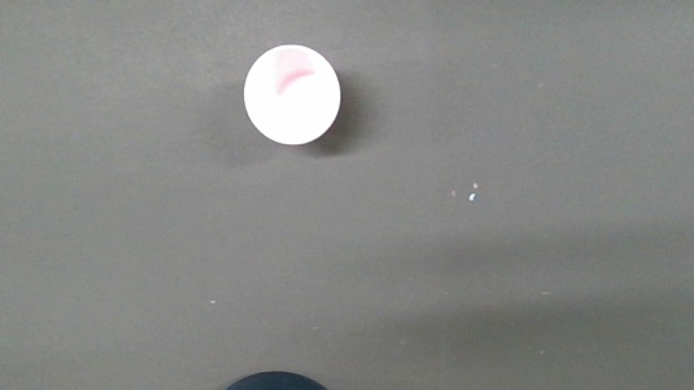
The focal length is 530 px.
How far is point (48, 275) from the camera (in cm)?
54.8
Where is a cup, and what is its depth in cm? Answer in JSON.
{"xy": [291, 98], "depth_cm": 48.1}
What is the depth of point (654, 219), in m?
0.521
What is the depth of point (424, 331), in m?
0.556
